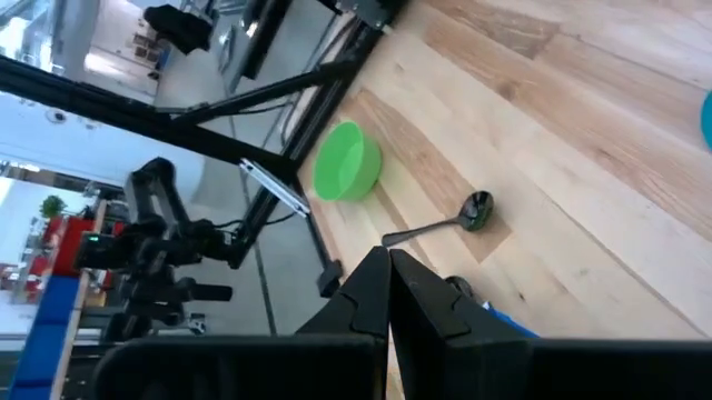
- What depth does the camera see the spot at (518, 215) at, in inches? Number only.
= 13.2
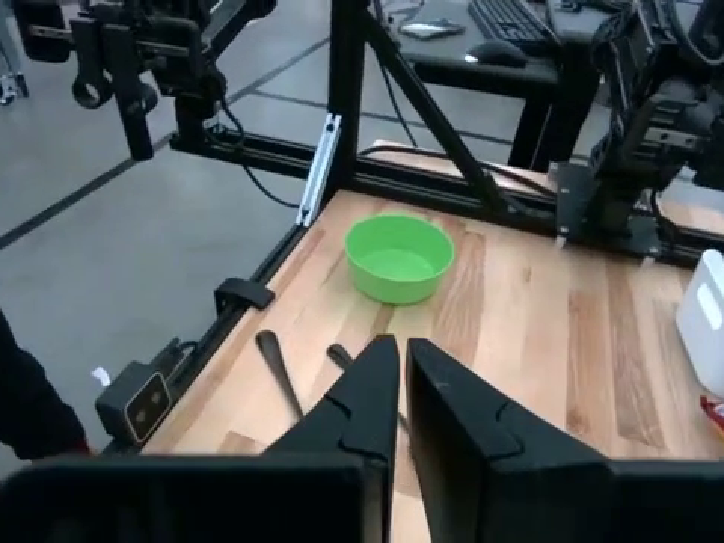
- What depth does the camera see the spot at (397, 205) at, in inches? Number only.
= 27.0
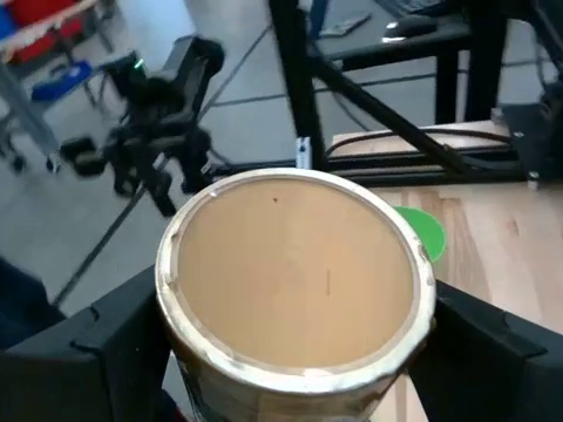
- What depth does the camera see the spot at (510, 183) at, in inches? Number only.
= 23.4
